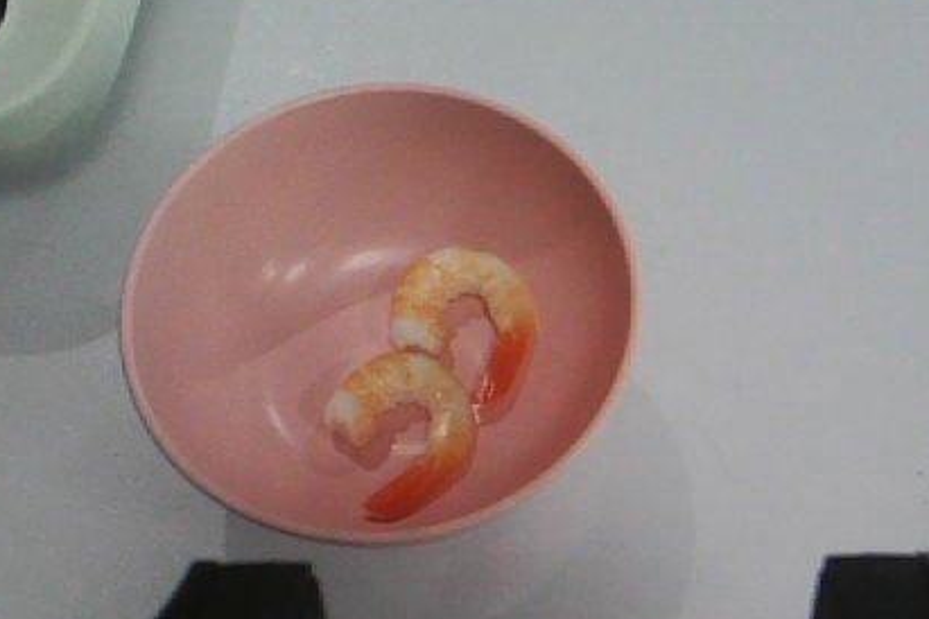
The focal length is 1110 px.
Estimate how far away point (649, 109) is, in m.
0.391
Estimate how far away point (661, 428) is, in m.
0.341
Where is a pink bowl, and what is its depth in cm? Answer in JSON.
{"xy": [272, 254], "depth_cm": 33.0}
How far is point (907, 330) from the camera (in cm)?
35.6
